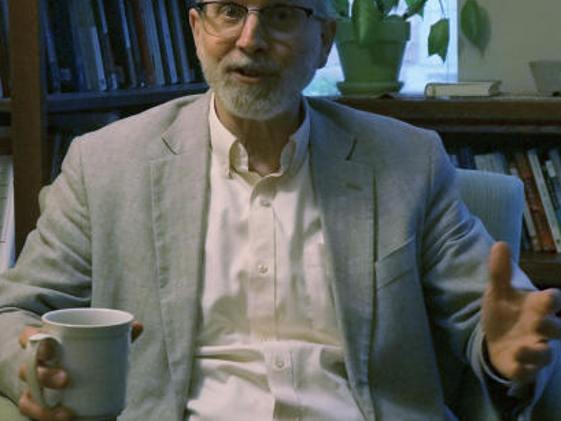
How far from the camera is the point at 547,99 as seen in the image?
8.51 feet

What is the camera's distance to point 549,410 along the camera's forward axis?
1587 mm

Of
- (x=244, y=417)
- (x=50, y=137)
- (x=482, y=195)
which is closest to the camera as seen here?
(x=244, y=417)

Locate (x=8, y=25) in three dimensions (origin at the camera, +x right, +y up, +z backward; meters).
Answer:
(-0.53, 0.36, -2.28)

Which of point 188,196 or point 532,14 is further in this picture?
point 532,14

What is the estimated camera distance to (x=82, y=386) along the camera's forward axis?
4.58ft

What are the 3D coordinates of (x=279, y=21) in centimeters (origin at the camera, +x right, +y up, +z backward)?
(0, 29, -177)

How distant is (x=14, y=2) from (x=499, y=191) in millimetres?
974

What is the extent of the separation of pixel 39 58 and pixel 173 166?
0.57m

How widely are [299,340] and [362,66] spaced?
1.32 meters

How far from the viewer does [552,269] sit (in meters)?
2.64

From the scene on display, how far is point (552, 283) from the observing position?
2.67 m

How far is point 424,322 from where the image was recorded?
69.1 inches

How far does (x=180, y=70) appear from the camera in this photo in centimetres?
286

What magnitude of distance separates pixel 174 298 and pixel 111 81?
0.98m

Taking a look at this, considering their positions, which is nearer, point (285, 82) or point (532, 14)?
point (285, 82)

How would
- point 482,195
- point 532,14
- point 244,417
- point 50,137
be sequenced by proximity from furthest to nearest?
point 532,14
point 50,137
point 482,195
point 244,417

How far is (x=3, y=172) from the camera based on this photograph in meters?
2.38

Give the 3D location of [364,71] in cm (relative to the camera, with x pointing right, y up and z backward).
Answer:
(21, 35, -292)

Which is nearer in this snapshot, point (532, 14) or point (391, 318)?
point (391, 318)

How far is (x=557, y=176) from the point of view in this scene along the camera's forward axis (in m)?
2.72

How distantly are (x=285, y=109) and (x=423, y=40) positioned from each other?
1.58 m

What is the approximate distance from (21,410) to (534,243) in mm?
1540
